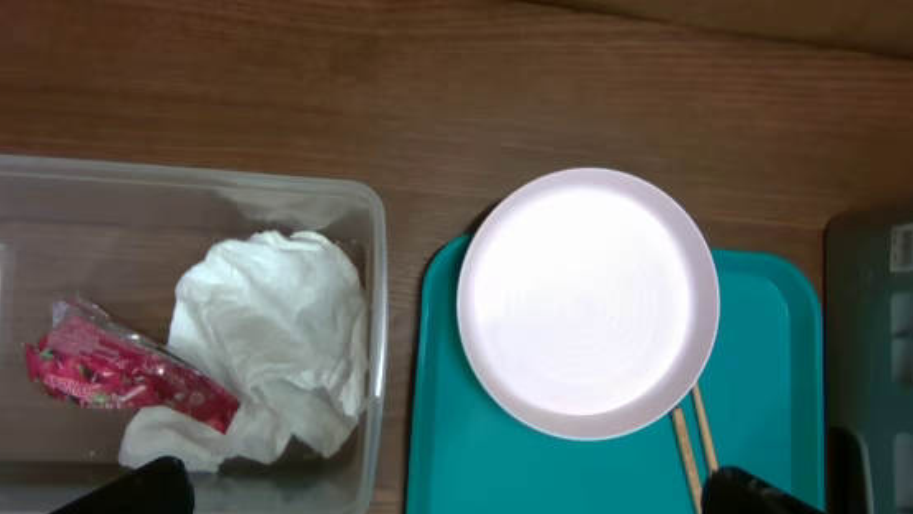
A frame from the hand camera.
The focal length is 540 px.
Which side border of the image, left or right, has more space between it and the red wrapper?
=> right
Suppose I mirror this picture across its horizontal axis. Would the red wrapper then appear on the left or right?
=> left
